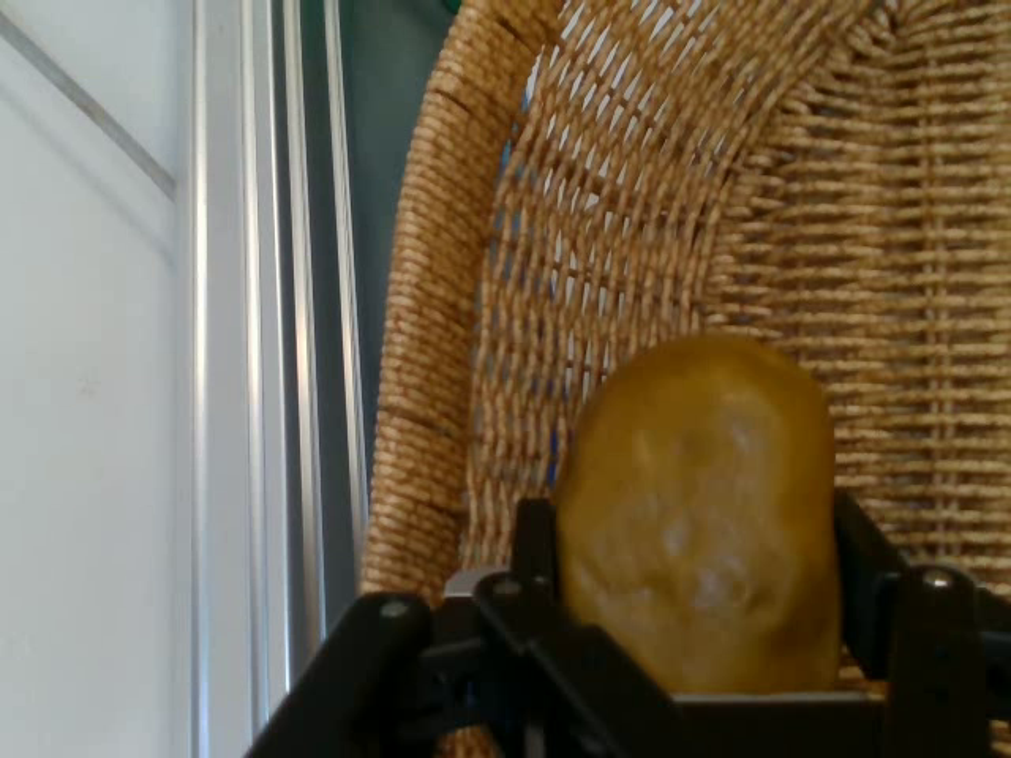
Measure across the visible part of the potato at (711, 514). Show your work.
Real size ~ 4.7 cm
Endpoints: (557, 521), (833, 510)
Apparent size = sqrt((833 - 557)**2 + (521 - 510)**2) = 276 px
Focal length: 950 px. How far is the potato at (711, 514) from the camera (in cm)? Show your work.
Distance from the camera = focal length * real size / apparent size = 950 * 4.7 / 276 = 16.2 cm
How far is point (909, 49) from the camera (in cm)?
22.7
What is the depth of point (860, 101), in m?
0.231
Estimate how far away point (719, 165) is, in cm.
24.3
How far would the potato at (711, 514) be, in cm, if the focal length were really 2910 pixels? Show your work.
Distance from the camera = focal length * real size / apparent size = 2910 * 4.7 / 276 = 49.6 cm
